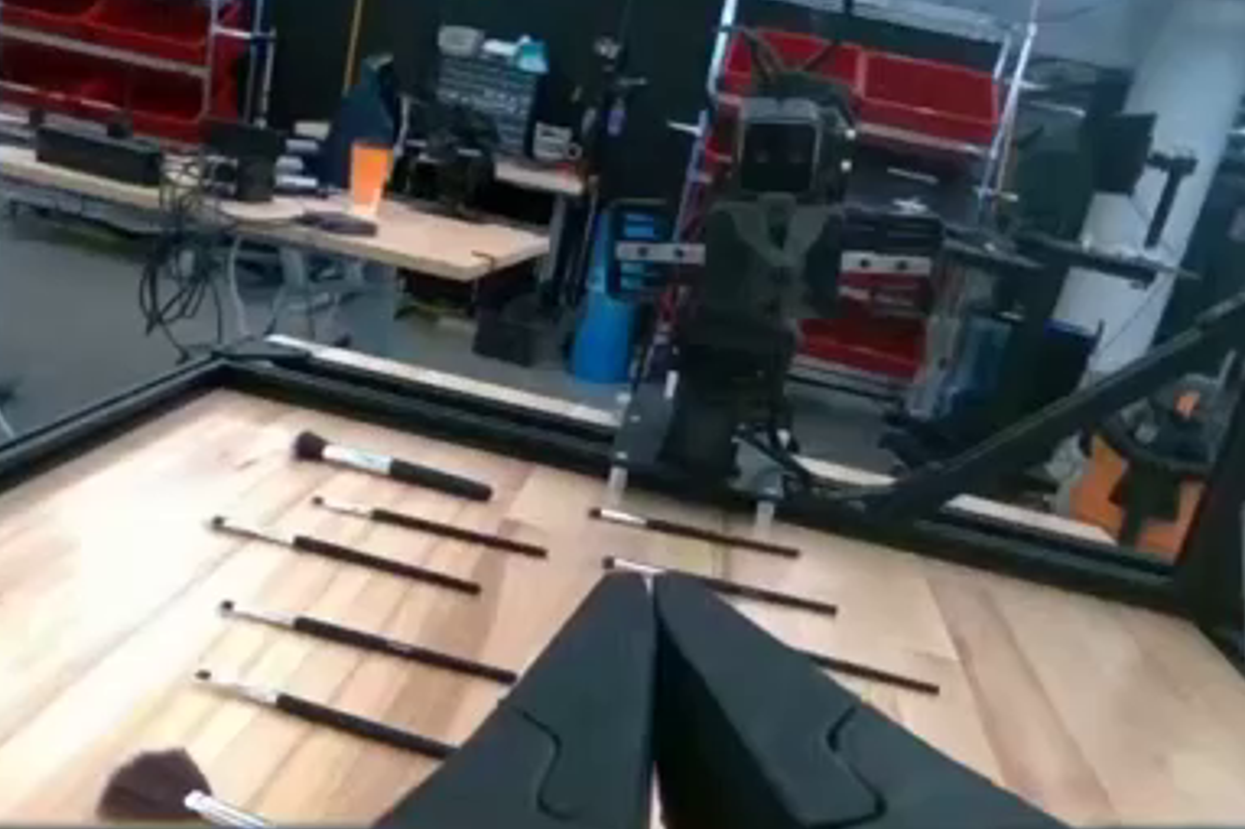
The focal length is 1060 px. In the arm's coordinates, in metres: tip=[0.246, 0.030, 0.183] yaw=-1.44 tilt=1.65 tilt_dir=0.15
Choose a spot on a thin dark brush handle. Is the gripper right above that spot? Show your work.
Thin dark brush handle: pixel (372, 729)
Where the gripper would land: below the picture
Gap right in the picture ≈ -0.045 m
Gap up in the picture ≈ 0.270 m
Picture right, in the arm's axes = (cos(yaw), sin(yaw)) = (cos(-1.44), sin(-1.44)) = (0.130, -0.991)
Picture up, in the arm's axes = (-sin(yaw), cos(yaw)) = (0.991, 0.130)
Move = gap right · picture right + gap up · picture up = -0.045 · (0.130, -0.991) + 0.270 · (0.991, 0.130) = (0.262, 0.080) m
Goal = tip + move = (0.246, 0.030) + (0.262, 0.080) = (0.508, 0.110) m
Distance to move = √(0.262² + 0.080²) = 0.274 m
Lined up (within 0.02 m)? 0.274 ≥ 0.02, so no
